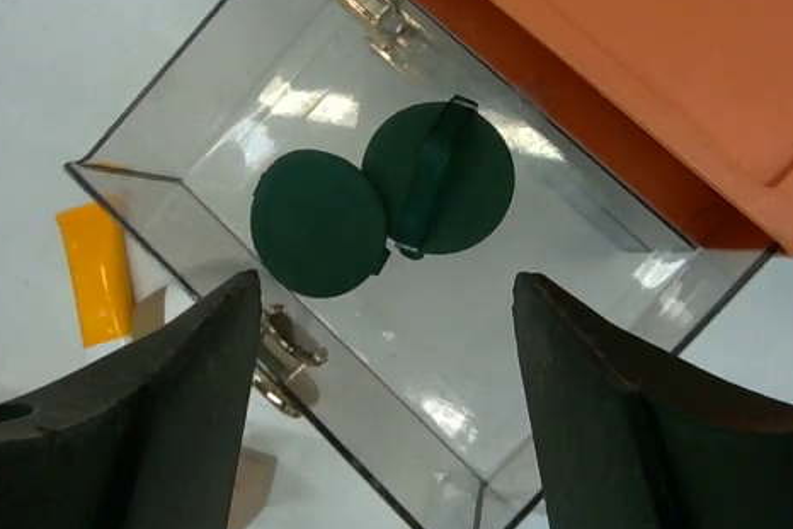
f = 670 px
Vertical direction in the photo, the translucent drawer at (414, 392) to the green disc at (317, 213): up.
the depth move for the translucent drawer at (414, 392) to reach the green disc, relative to the camera, is closer
